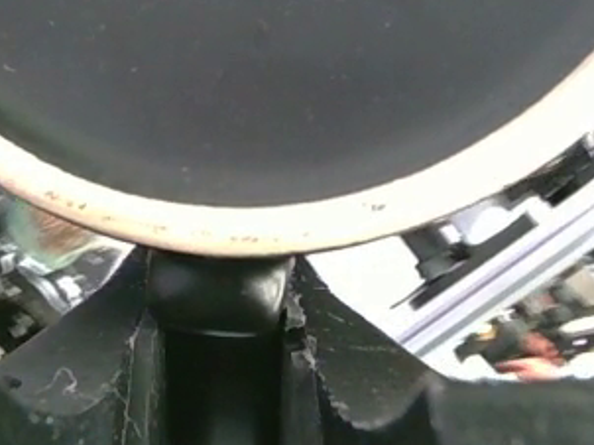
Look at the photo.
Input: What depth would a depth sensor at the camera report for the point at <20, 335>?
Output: 53.2 cm
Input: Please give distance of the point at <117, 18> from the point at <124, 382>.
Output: 4.4 cm
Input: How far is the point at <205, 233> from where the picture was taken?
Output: 9.0 cm
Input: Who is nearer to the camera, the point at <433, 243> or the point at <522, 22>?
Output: The point at <522, 22>
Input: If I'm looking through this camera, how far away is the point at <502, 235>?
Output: 66.6 cm
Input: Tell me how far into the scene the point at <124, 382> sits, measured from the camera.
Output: 7.9 cm
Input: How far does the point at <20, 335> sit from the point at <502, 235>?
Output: 39.6 cm
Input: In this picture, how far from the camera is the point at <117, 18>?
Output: 9.3 cm
